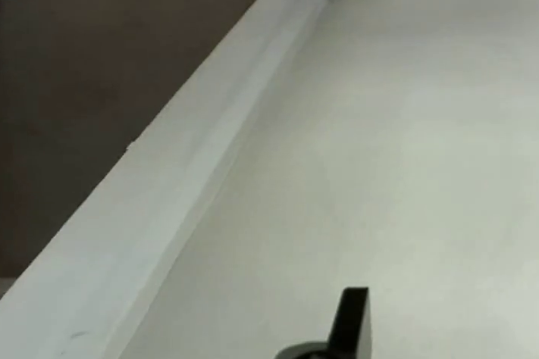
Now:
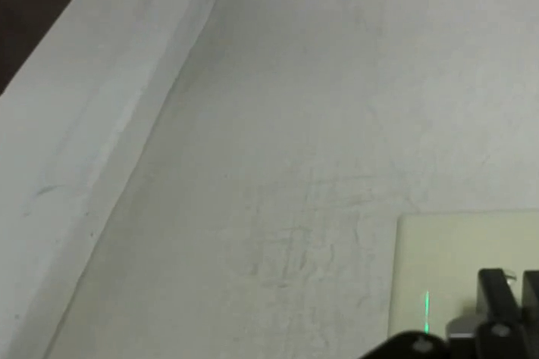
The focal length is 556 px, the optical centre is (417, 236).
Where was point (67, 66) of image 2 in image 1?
[104, 228]
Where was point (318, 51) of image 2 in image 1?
[297, 234]
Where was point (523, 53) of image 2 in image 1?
[447, 253]
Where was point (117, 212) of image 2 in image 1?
[128, 351]
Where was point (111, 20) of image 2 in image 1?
[142, 192]
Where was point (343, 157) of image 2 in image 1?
[305, 323]
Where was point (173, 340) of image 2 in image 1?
out of view
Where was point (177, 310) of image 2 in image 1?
out of view
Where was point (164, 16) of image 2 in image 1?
[184, 194]
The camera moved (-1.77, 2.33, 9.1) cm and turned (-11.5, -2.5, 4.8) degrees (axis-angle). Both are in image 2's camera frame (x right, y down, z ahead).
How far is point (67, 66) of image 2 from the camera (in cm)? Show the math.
Same point in image 1: (104, 228)
Lens distortion: small
With the camera's turn undone = (104, 228) rotated by (11.5, 2.5, -4.8) degrees = (126, 142)
Shift in y = 142 - 66 = 76 px
Pixels from centre = 142 - 236 = -94 px
Depth = (focal length * move down - pixels from centre * move ahead) / shift = (556 * 2.33 - (-94) * 9.1) / 76 = (1295.48 - (-855.4)) / 76 = 2150.88 / 76 = 28.3 cm
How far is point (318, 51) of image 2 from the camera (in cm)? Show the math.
Same point in image 1: (297, 234)
Lens distortion: small
With the camera's turn undone = (297, 234) rotated by (11.5, 2.5, -4.8) degrees = (316, 131)
Shift in y = 131 - 51 = 80 px
Pixels from centre = 131 - 236 = -105 px
Depth = (focal length * move down - pixels from centre * move ahead) / shift = (556 * 2.33 - (-105) * 9.1) / 80 = (1295.48 - (-955.5)) / 80 = 2250.98 / 80 = 28.1 cm
